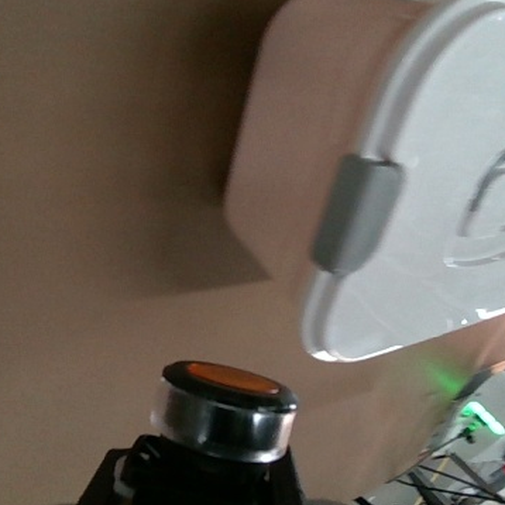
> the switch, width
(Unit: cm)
3.6
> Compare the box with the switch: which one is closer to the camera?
switch
